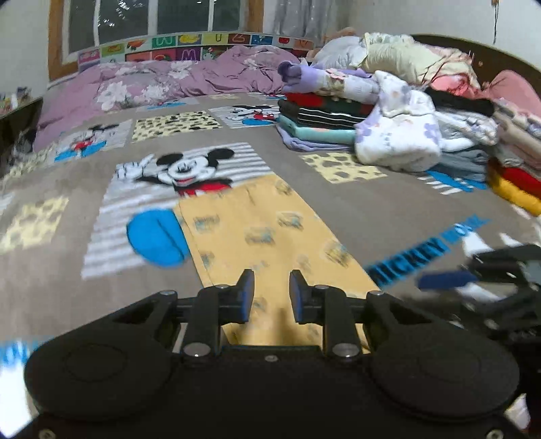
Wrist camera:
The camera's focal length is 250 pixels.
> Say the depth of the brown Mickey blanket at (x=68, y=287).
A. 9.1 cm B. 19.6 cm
B. 19.6 cm
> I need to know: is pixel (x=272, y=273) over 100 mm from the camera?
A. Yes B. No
A. Yes
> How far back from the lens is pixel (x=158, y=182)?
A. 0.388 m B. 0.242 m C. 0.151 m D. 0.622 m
A. 0.388 m
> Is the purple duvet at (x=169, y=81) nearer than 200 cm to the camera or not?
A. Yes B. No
A. Yes
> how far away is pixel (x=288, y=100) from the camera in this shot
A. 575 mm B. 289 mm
A. 575 mm
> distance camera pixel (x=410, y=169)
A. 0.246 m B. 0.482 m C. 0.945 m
B. 0.482 m
